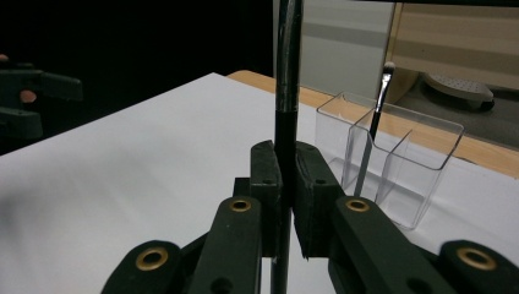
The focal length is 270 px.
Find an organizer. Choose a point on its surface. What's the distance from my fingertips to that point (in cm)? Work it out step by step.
Where the fingertips would meet: pixel (279, 162), depth: about 11.2 cm
Organizer: pixel (388, 168), depth: about 25.6 cm
Forward = object depth - fingertip depth = 25.6 - 11.2 = 14.4 cm
Right of the fingertips: about 11.6 cm
Down from the fingertips: about 1.4 cm
Straight-line distance = sqrt(forward^2 + right^2 + down^2) = sqrt(14.4^2 + 11.6^2 + 1.4^2) = 18.5 cm
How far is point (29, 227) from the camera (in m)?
0.315
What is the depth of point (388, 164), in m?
0.253
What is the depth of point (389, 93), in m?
1.546
